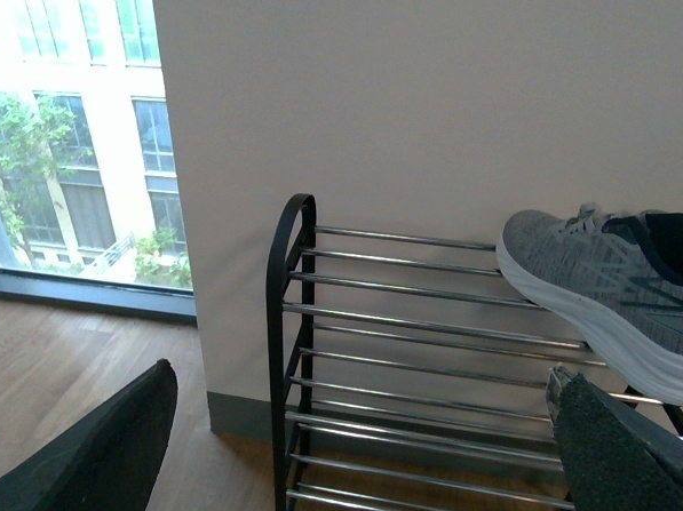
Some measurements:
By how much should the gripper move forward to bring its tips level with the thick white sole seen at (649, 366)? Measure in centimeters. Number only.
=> 18.2
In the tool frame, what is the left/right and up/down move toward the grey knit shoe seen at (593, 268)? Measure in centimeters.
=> 22.3 to the right, 11.1 down
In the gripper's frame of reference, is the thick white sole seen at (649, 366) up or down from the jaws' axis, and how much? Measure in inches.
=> 6.1 down
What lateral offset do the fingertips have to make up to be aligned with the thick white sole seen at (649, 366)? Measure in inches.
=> 9.5 to the right
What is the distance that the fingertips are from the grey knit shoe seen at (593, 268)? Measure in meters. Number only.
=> 0.357
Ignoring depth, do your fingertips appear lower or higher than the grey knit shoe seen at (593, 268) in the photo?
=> lower
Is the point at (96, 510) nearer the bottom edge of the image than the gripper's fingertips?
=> yes
